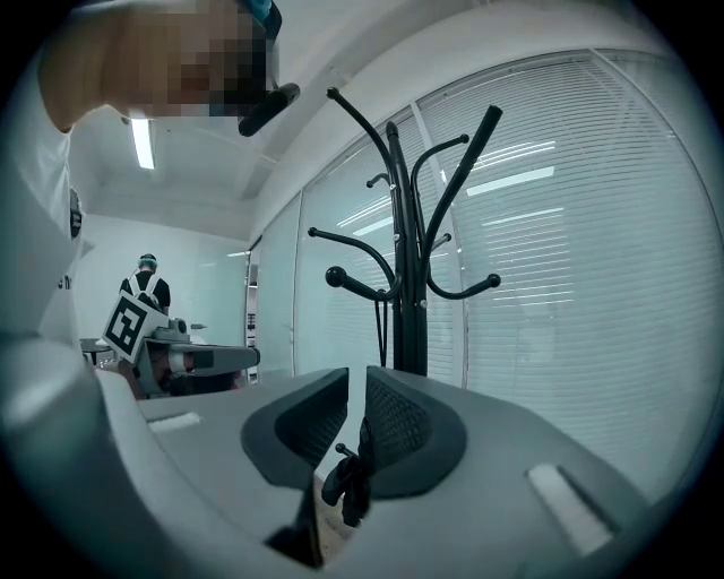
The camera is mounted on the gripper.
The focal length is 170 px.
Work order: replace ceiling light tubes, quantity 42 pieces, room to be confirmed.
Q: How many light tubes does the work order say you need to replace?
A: 42 pieces
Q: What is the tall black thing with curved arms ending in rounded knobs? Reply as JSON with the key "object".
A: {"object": "coat rack"}
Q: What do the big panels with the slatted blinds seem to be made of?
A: They seem to be made of glass.
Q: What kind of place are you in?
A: You are in an indoor, office-like room with white walls and glass partitions.
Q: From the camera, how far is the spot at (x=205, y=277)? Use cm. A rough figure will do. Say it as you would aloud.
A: two hundred fifty-eight centimetres
